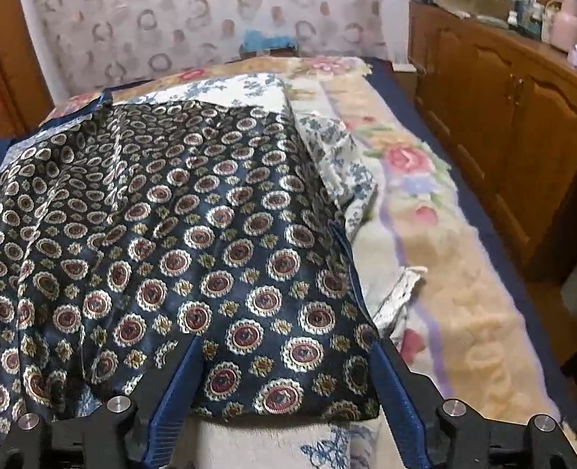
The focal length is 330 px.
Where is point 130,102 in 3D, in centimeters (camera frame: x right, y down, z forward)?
(-19.6, -16.8, 35.5)

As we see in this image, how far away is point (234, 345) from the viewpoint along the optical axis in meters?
0.121

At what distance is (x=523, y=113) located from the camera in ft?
2.906

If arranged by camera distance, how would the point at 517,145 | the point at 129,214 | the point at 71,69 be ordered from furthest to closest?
the point at 71,69, the point at 517,145, the point at 129,214

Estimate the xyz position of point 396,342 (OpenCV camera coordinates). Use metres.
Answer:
(0.125, 0.123, 0.350)

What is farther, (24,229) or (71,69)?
(71,69)

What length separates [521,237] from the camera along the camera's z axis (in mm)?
1018

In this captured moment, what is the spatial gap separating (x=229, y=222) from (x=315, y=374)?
0.097 m

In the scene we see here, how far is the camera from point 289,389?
0.106 meters

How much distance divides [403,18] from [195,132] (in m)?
2.096

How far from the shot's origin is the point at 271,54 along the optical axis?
1662 millimetres

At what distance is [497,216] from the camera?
1.182 m

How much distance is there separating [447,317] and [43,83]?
262.4 centimetres

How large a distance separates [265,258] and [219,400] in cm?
7.1

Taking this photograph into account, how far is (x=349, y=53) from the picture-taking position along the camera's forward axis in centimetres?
182.5

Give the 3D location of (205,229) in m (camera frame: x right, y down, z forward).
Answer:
(-0.045, -0.003, 0.174)

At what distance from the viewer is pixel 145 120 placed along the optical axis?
28.3cm

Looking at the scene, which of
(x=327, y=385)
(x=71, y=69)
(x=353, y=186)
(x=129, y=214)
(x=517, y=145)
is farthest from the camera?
(x=71, y=69)

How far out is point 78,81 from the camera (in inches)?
71.02

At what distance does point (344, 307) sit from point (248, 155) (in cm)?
13.3

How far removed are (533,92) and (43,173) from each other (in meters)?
1.256

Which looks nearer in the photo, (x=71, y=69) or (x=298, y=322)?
(x=298, y=322)

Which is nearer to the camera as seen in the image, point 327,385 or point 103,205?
point 327,385
